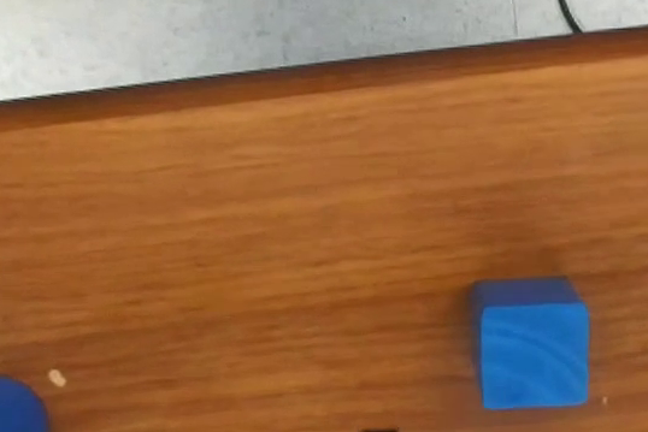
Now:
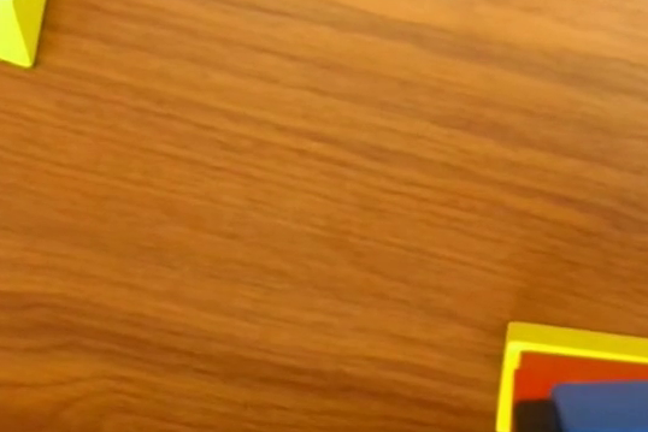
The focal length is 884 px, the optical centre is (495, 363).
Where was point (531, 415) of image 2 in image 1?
on the gripper
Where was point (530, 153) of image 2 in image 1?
out of view
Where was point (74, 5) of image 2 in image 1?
out of view
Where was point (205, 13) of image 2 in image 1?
out of view
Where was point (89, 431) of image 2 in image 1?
out of view
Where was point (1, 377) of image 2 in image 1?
out of view
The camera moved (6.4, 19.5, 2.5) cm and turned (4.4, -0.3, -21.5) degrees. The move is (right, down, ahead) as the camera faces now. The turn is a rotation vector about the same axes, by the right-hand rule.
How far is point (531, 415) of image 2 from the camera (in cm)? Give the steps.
Same point in image 1: it moves with the camera, so can't triangulate
Estimated depth ≈ 16.7 cm
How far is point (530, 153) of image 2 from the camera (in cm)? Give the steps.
Same point in image 1: out of view, so can't triangulate
Estimated depth ≈ 27.9 cm
